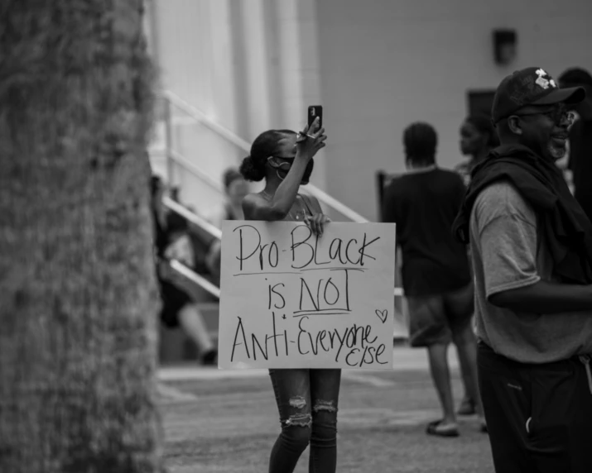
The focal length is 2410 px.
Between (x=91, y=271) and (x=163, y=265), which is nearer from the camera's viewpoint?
(x=91, y=271)

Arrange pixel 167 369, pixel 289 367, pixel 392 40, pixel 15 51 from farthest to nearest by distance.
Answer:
pixel 392 40, pixel 167 369, pixel 289 367, pixel 15 51

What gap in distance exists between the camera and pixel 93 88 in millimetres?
6425

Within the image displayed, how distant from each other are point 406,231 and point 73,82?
30.1 ft

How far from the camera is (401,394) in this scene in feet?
61.2

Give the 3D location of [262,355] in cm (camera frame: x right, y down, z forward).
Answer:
(-13, 48, 976)

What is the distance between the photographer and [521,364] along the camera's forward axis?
767 cm

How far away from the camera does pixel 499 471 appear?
786 centimetres

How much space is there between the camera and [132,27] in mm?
6591

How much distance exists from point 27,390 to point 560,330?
198cm

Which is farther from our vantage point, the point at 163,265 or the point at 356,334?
the point at 163,265

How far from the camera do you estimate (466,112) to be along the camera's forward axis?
29879 mm

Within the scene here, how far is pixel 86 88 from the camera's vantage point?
6408 mm

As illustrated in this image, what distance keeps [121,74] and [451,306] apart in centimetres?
903

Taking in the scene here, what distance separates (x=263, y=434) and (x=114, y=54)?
9.03 metres

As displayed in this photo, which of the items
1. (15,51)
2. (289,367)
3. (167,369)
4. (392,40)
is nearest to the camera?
(15,51)

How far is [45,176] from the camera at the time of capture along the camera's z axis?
6.36m

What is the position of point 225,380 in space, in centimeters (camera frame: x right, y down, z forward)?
(-61, 125, 2083)

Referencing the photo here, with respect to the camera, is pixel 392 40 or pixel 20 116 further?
pixel 392 40

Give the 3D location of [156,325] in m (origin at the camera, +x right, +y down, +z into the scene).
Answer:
(-0.39, 0.25, 6.73)

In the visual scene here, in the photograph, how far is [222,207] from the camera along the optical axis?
85.1ft

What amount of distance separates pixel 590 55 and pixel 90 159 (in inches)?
976

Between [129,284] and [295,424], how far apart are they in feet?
10.3
